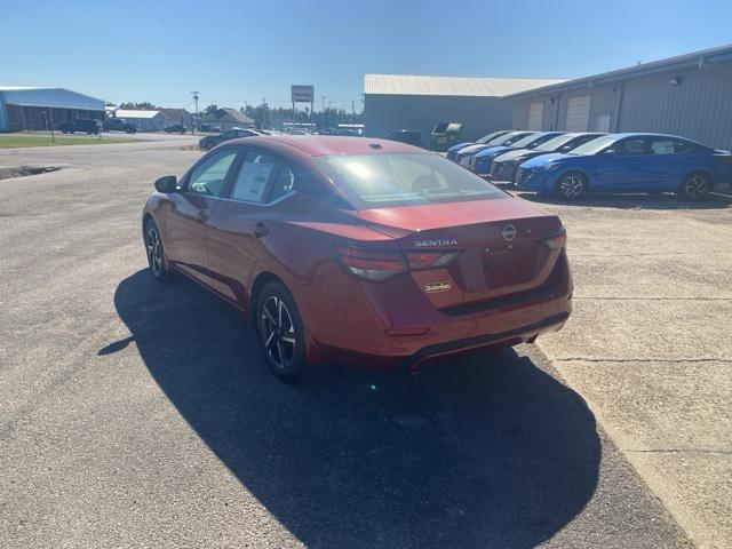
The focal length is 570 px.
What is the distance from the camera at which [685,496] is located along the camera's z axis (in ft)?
8.93

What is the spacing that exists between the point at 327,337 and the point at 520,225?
1.32 meters

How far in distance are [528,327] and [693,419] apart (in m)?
1.12

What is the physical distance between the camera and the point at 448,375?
4.02 m

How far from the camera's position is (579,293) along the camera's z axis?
19.1ft

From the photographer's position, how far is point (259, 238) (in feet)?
12.8

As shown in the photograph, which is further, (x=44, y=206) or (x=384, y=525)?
(x=44, y=206)

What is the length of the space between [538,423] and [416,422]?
2.36 feet

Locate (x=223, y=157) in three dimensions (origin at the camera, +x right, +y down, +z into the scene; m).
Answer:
(-1.25, -1.03, 5.01)

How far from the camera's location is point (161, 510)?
8.54ft

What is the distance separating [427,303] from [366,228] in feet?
1.79

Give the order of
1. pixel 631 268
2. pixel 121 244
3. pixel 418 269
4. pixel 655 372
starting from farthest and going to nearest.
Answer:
pixel 121 244
pixel 631 268
pixel 655 372
pixel 418 269

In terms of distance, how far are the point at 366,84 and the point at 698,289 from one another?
44487 millimetres

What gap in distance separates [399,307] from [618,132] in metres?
21.3

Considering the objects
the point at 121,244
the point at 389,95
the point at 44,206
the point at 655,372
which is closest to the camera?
the point at 655,372

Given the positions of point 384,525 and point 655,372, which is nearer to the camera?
point 384,525

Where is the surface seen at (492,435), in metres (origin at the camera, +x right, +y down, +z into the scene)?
(0.72, 0.92, 3.25)

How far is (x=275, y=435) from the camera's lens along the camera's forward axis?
3.24m

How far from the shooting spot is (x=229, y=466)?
2.95 m

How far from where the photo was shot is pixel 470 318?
10.4 ft

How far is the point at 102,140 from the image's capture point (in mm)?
52938

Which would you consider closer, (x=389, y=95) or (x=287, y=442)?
(x=287, y=442)

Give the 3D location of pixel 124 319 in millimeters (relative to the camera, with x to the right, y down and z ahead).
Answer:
(-2168, 405, 5102)
